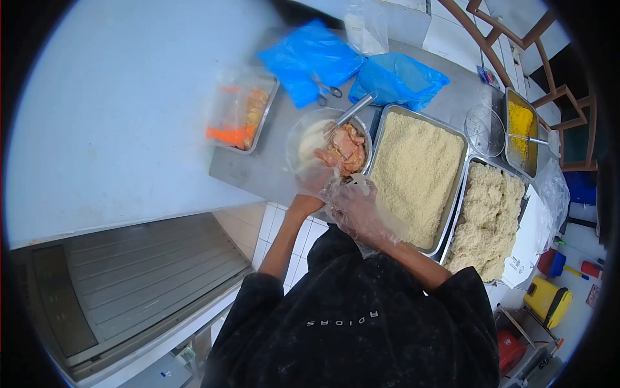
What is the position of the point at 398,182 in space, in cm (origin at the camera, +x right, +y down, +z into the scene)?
(25.0, -4.4, 52.2)

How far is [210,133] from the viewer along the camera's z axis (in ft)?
1.998

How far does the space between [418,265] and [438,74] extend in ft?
1.563

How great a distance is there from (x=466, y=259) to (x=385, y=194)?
1.080ft

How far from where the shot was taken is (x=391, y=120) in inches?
20.82

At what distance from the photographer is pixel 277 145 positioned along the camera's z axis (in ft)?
2.087

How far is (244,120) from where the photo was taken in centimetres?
60.9

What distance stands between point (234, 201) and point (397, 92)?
909 mm

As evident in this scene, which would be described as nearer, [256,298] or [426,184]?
[256,298]

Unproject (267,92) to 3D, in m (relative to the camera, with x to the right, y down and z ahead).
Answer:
(-0.149, -0.372, 0.620)

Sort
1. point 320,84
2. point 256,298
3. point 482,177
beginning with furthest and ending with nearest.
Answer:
point 320,84
point 482,177
point 256,298

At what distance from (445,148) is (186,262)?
1.455 meters

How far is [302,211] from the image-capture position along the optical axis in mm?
418

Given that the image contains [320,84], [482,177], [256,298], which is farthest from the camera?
[320,84]

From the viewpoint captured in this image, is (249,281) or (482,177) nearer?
(249,281)

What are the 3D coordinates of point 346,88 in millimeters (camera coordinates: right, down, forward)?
(118, -358, 566)

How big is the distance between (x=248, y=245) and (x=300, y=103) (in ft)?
4.595

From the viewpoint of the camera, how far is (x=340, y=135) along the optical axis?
0.518 metres

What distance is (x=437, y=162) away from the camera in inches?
19.27

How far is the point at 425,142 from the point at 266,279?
55.1 centimetres

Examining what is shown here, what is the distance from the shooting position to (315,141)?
56.7 centimetres

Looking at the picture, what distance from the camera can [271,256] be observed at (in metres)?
0.398
